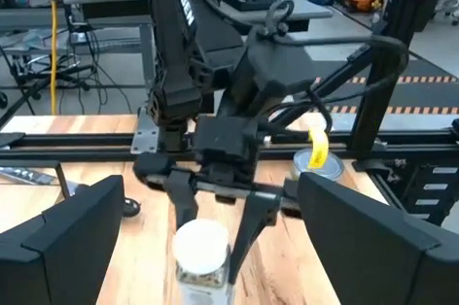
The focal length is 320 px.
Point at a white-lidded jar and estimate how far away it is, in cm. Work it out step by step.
Pixel: (201, 251)
Endpoints: (176, 263), (227, 261)
Apparent span = sqrt((227 - 176)**2 + (263 - 261)**2) = 51 px
Physical span ~ 4.1 cm
Depth = focal length * physical span / apparent span = 320 * 4.1 / 51 = 25.7 cm
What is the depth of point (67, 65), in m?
2.616
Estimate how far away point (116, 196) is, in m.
0.095
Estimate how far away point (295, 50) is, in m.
0.306
